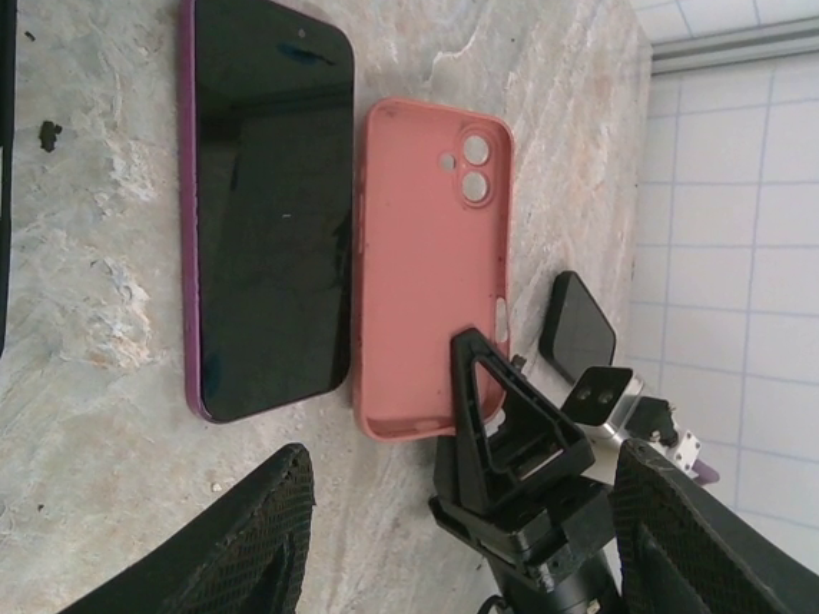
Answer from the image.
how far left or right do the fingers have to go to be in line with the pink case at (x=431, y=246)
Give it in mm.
Left: 13 millimeters

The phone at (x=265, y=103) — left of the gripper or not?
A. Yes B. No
A

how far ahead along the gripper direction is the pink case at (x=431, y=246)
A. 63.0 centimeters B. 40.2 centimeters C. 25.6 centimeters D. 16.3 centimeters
D

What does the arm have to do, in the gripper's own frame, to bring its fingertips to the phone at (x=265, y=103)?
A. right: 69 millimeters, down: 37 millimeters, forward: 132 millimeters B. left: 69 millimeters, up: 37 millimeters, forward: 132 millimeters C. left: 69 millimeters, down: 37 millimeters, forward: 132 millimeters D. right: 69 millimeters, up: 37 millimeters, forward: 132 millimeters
B

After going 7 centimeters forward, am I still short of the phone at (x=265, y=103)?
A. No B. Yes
B

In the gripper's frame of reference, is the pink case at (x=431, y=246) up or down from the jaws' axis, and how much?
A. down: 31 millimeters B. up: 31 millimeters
A

